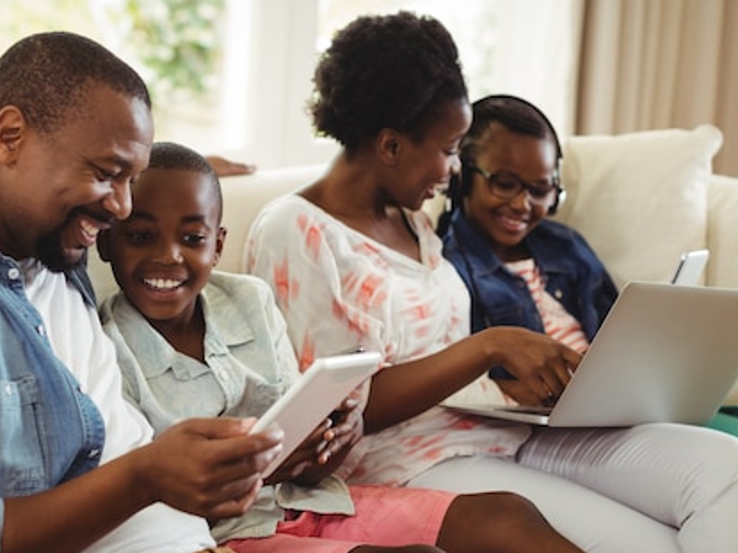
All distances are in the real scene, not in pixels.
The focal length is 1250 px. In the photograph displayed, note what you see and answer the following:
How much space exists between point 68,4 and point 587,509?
1.68 metres

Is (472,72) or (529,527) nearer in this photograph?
(529,527)

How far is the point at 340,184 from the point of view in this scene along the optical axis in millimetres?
2151

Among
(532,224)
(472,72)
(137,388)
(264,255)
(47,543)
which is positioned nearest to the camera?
(47,543)

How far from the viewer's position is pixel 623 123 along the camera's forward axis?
347 cm

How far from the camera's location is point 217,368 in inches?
68.7

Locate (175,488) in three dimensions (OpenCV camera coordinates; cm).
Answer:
(-20, 22, 128)

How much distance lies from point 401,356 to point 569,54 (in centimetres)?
155

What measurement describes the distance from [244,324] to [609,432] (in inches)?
25.9

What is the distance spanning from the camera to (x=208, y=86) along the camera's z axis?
3179 millimetres

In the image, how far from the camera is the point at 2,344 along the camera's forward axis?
4.51 ft

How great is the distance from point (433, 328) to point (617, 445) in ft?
1.19

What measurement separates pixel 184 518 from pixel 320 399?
0.25 metres

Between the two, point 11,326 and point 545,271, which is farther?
point 545,271

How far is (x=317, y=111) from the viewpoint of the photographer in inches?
88.4

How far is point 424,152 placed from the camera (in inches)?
84.3

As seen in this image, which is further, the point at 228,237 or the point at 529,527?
the point at 228,237

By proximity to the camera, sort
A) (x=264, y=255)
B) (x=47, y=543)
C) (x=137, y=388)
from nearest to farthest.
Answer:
(x=47, y=543), (x=137, y=388), (x=264, y=255)

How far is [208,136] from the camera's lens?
3.14 m

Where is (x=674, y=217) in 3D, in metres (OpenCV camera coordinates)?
(0.64, -0.12, 2.63)

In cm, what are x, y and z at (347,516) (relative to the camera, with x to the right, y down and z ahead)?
(-3, 36, 186)

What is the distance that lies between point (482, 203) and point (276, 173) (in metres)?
0.40

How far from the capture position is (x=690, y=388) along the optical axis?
2.05 m
